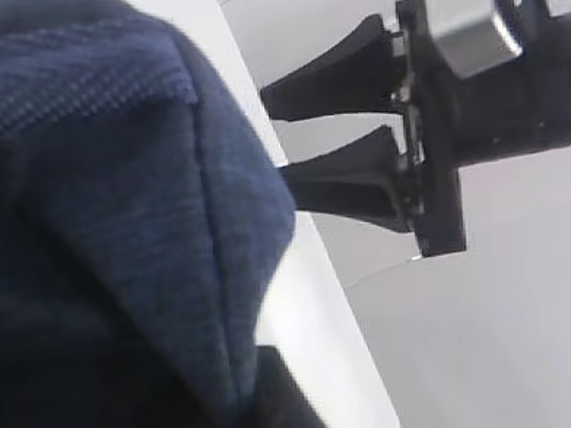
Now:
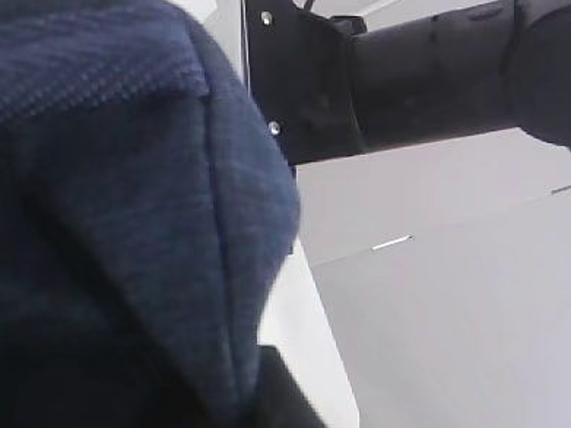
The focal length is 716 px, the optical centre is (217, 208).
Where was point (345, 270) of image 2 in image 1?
[387, 286]
